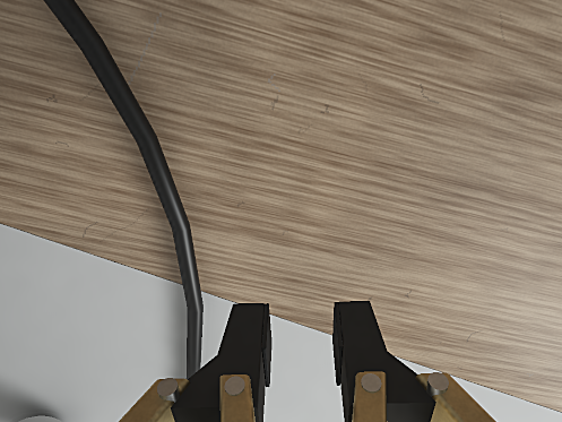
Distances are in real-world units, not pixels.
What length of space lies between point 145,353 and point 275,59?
146 mm

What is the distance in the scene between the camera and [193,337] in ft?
0.600

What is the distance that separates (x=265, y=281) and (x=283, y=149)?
0.191ft

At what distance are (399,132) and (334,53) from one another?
0.032 meters

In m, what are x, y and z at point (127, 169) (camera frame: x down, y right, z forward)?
(-0.014, -0.050, 0.145)

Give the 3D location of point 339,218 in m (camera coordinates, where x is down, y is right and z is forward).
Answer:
(0.003, 0.021, 0.152)

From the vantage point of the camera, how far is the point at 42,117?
136 millimetres

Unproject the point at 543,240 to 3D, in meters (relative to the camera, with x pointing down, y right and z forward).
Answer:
(0.011, 0.096, 0.153)

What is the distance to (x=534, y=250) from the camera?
15.6cm

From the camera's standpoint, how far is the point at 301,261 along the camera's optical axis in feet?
0.541

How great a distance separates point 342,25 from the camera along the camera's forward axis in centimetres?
11.6

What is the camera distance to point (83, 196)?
0.153 m

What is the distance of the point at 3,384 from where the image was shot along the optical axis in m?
0.219

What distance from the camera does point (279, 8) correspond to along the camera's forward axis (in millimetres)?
114

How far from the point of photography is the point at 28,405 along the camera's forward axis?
0.753 ft
